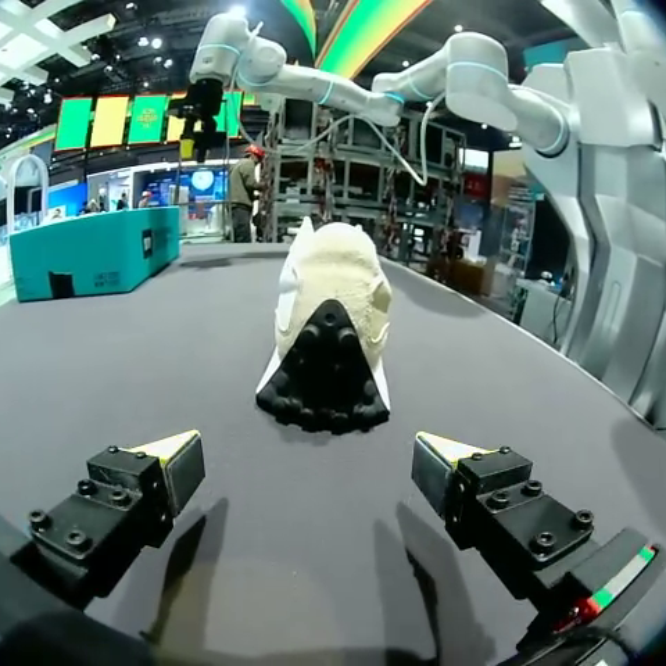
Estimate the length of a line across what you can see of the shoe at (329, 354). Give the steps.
Actual size ≈ 12.5 cm
Opposite edges: (319, 429), (349, 224)
Size in the image = √((349 - 319)² + (429 - 224)²) = 207 px
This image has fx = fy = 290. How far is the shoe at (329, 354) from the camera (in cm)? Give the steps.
Depth = focal length · actual size / size in the image = 290 · 12.5 / 207 = 17.5 cm
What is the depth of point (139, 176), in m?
4.12
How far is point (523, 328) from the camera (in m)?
1.07
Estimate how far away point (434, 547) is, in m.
0.10
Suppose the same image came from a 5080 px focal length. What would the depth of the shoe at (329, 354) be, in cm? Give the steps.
Depth = focal length · actual size / size in the image = 5080 · 12.5 / 207 = 306.8 cm
